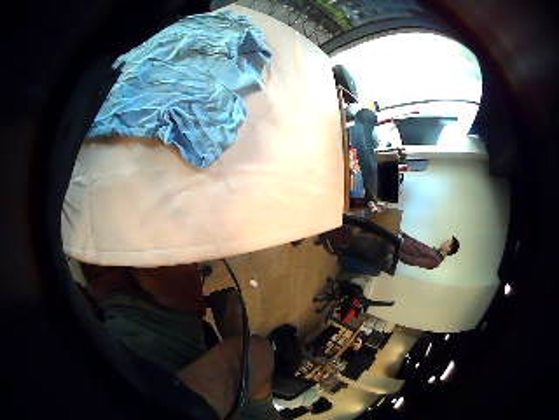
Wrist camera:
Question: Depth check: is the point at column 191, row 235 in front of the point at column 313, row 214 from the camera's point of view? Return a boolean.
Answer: True

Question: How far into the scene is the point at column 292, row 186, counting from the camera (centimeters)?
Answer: Around 33.9 centimeters

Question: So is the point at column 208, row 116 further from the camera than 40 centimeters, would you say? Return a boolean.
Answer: False

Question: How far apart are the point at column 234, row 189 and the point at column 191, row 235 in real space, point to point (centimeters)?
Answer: Around 11.6 centimeters

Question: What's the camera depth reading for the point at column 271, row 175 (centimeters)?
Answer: Around 30.1 centimeters

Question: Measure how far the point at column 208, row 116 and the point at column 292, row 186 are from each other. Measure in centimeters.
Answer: Around 24.1 centimeters

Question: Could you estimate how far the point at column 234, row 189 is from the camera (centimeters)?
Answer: Around 25.1 centimeters

